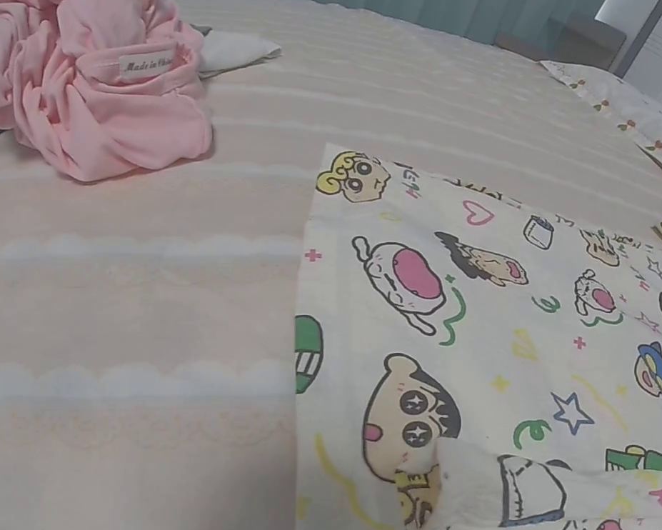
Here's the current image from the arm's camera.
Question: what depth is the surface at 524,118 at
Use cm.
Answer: It's roughly 50.0 centimetres from the lens.

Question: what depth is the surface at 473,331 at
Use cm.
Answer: It's roughly 16.7 centimetres from the lens.

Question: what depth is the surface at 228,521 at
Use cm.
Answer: It's roughly 10.1 centimetres from the lens.

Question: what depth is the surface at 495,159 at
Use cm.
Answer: It's roughly 34.2 centimetres from the lens.

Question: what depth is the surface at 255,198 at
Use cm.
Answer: It's roughly 22.7 centimetres from the lens.

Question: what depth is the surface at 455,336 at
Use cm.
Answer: It's roughly 16.4 centimetres from the lens.

